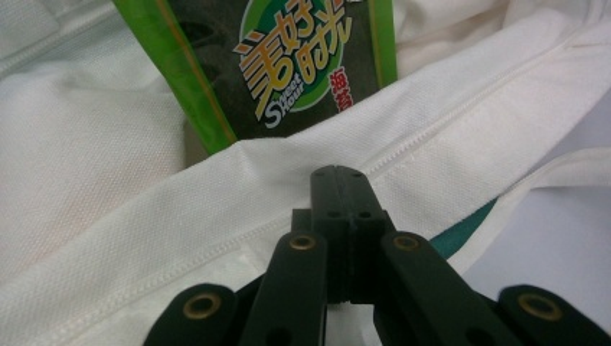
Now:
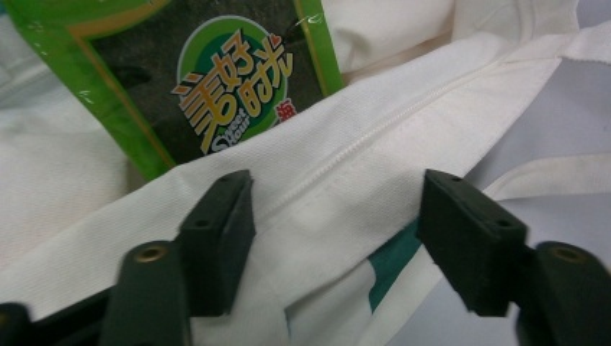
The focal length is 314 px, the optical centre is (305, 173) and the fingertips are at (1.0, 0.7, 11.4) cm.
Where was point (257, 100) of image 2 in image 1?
[312, 66]
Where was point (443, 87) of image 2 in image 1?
[507, 74]
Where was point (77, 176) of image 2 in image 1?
[137, 138]
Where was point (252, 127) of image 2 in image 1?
[305, 94]
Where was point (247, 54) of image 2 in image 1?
[308, 14]
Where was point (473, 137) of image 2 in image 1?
[539, 131]
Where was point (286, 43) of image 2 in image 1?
[346, 6]
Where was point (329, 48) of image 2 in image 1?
[389, 16]
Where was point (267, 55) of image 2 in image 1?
[327, 17]
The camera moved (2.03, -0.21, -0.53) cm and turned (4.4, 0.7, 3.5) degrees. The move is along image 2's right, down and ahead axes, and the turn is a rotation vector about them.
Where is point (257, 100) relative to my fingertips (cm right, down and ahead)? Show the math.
Match in image 1: (312, 66)
Lens distortion: small
Corrected for the turn = (312, 66) rotated by (-4.4, -0.7, -3.5) degrees = (302, 92)
Parallax in x = 302 − 257 = 45 px
Pixels from centre = 302 − 305 = -3 px
Depth = (focal length × move right − pixels from centre × move ahead) / parallax = (314 × 2.03 − (-3) × (-0.53)) / 45 = (637.42 − 1.59) / 45 = 635.83 / 45 = 14.1 cm
Right of the camera = (x − centre x) × depth / focal length = (257 − 305) × 14.1 / 314 = -2.2 cm
Down from the camera = (y − centre y) × depth / focal length = (100 − 173) × 14.1 / 314 = -3.3 cm
From the fingertips = (right, down, depth) − fingertips = (-2.2, -3.3, 14.1) − (1.0, 0.7, 11.4) = (-3.2, -4.0, 2.7) cm
Would closing now pinch that exact spot? no
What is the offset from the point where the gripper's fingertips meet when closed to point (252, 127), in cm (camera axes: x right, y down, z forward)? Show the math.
Match in image 1: (305, 94)
Lens distortion: small
Corrected for the turn = (305, 94) rotated by (-4.4, -0.7, -3.5) degrees = (297, 119)
Parallax in x = 297 − 252 = 45 px
Pixels from centre = 297 − 305 = -8 px
Depth = (focal length × move right − pixels from centre × move ahead) / parallax = (314 × 2.03 − (-8) × (-0.53)) / 45 = (637.42 − 4.24) / 45 = 633.18 / 45 = 14.1 cm
Right of the camera = (x − centre x) × depth / focal length = (252 − 305) × 14.1 / 314 = -2.4 cm
Down from the camera = (y − centre y) × depth / focal length = (127 − 173) × 14.1 / 314 = -2.1 cm
From the fingertips = (right, down, depth) − fingertips = (-2.4, -2.1, 14.1) − (1.0, 0.7, 11.4) = (-3.4, -2.8, 2.7) cm
Would closing now pinch that exact spot? no
